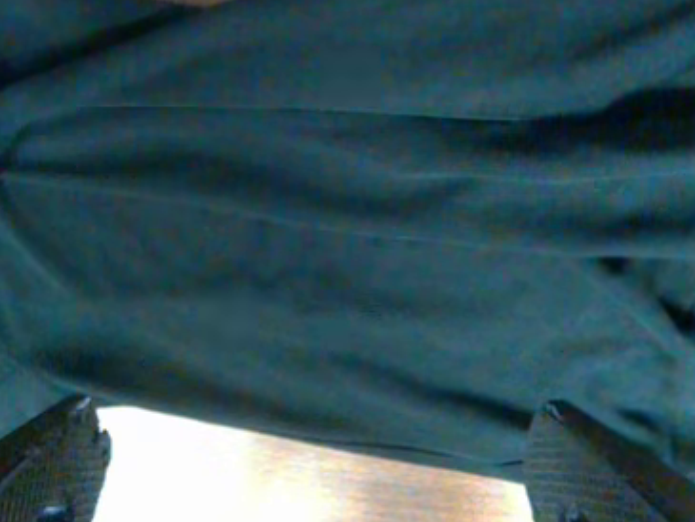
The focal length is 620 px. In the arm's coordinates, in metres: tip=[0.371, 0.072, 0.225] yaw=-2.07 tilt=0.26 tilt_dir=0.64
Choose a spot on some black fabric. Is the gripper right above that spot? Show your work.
Black fabric: at (351, 214)
Where the gripper would land: (423, 136)
Offset right in the image ≈ -0.036 m
Offset up in the image ≈ -0.045 m
Image right, in the arm's axes = (cos(yaw), sin(yaw)) = (cos(-2.07), sin(-2.07)) = (-0.479, -0.878)
Image up, in the arm's axes = (-sin(yaw), cos(yaw)) = (0.878, -0.479)
Move = offset right × image right + offset up × image up = -0.036 × (-0.479, -0.878) + (-0.045) × (0.878, -0.479) = (-0.022, 0.053) m
New position = tip + move = (0.371, 0.072) + (-0.022, 0.053) = (0.349, 0.125) m
Distance to move = √((-0.022)² + 0.053²) = 0.057 m
Lined up (within 0.02 m)? 0.057 ≥ 0.02, so no
